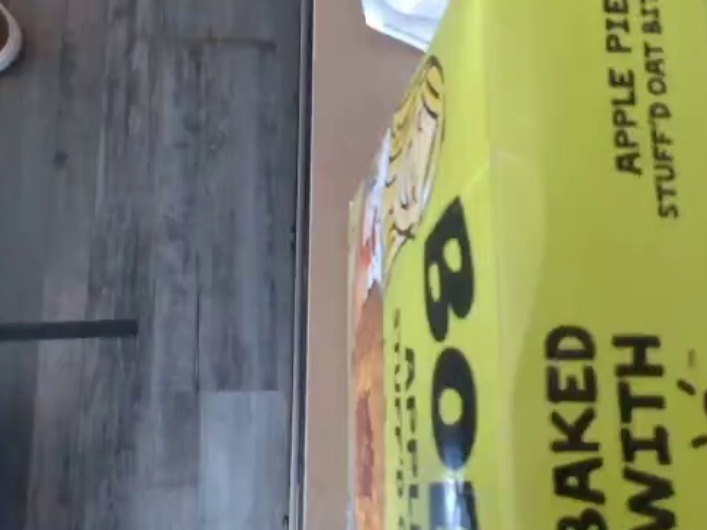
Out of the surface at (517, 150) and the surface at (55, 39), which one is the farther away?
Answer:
surface at (55, 39)
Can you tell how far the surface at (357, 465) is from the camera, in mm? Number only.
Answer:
226
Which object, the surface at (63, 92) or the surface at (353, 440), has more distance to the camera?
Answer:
surface at (63, 92)
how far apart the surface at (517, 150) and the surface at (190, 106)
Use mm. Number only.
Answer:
961
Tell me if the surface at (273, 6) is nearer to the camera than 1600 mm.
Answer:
Yes.
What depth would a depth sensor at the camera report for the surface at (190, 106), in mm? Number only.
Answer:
1045
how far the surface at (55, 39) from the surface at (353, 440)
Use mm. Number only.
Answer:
936
